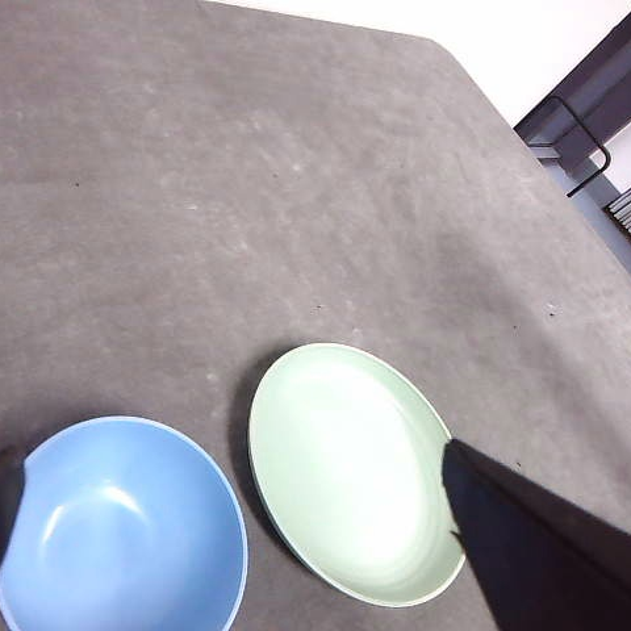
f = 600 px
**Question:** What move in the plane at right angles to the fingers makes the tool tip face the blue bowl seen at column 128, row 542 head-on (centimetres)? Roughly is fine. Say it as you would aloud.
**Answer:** seven centimetres to the left / eighteen centimetres down

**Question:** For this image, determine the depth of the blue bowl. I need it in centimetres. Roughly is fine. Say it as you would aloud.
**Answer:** thirty-six centimetres

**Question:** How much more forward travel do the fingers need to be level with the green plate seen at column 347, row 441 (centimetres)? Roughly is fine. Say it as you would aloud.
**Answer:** thirty-one centimetres

